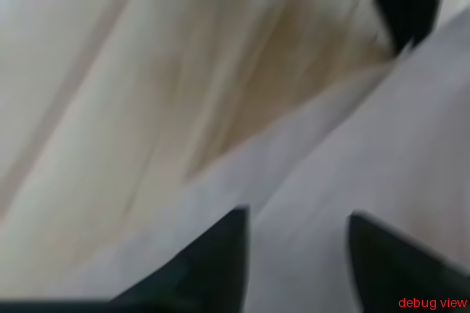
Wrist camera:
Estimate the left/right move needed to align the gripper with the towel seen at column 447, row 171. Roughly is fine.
Right by 6 centimeters.
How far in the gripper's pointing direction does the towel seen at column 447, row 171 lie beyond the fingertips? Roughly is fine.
3 centimeters.
